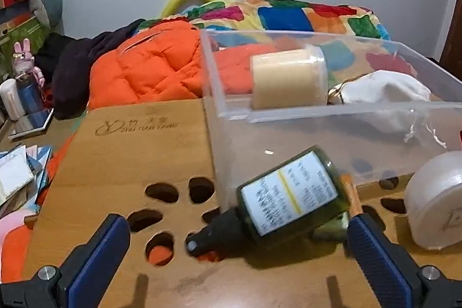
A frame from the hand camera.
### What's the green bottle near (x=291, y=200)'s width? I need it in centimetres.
Around 3.6 centimetres

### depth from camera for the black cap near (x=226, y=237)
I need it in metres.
Around 0.140 metres

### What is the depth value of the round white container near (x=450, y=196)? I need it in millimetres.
Around 114 millimetres

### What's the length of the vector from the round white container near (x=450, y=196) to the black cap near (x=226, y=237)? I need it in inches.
Around 5.2 inches

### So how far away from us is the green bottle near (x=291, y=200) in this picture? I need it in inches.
Around 4.9 inches

